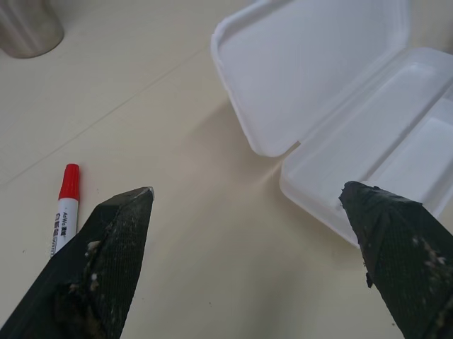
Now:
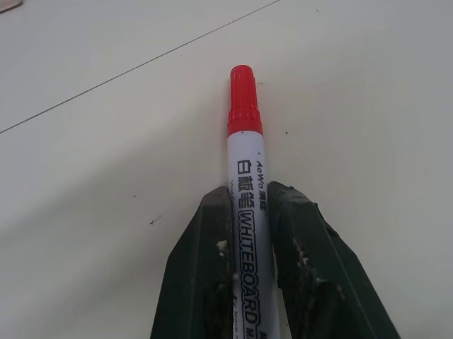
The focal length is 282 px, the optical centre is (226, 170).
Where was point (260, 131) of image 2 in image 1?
[78, 198]
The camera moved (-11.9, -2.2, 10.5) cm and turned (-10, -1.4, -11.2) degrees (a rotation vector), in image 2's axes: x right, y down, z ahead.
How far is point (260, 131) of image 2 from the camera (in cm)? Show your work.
In image 1: (78, 198)
Lens distortion: small
Without the rotation = (78, 198) rotated by (10, 1.4, 11.2) degrees = (88, 120)
Disparity in x = 88 - 260 = -172 px
Pixels from centre = 88 - 226 = -138 px
Depth = (focal length · move right - pixels from centre · move ahead) / disparity = (282 · (-11.9) - (-138) · 10.5) / (-172) = (-3355.8 - (-1449)) / (-172) = -1906.8 / (-172) = 11.1 cm
